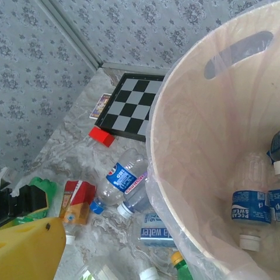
* **fingertip plane to the bin @ column 162, row 175:** 7.6 centimeters.
* **lateral gap to the bin @ column 162, row 175:** 1.0 centimeters to the left.
